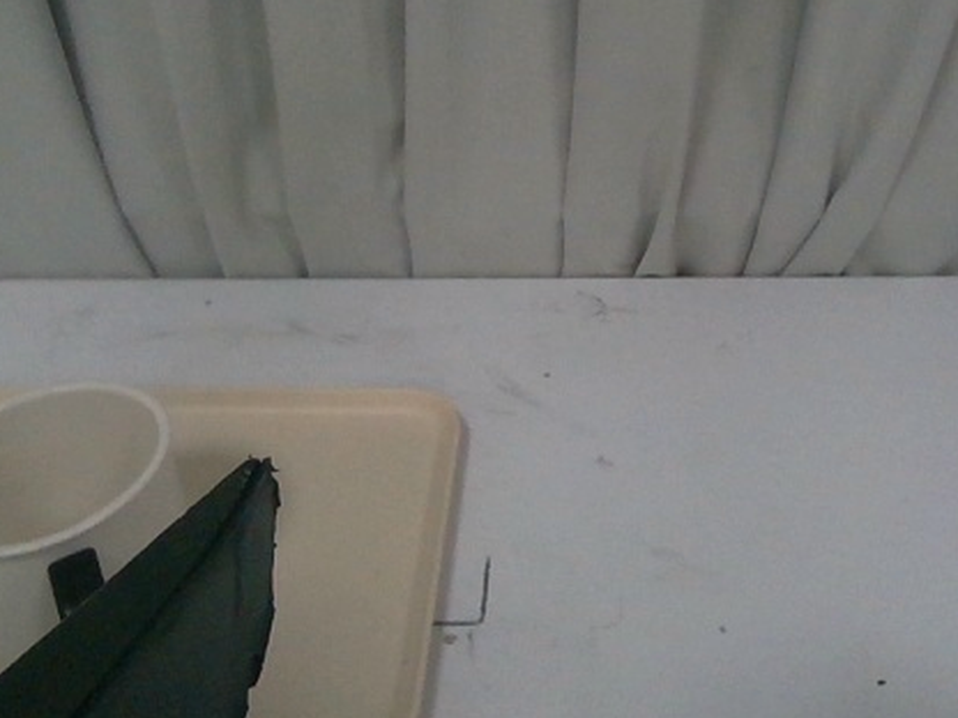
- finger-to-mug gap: 386 millimetres.
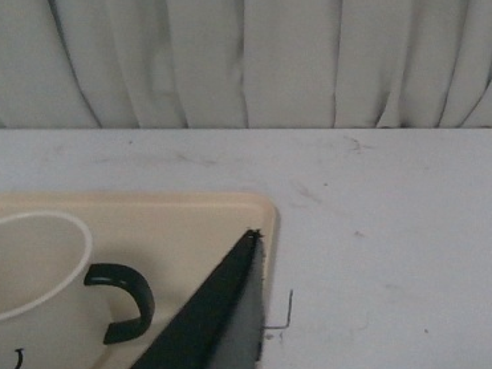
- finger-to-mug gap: 275 millimetres.
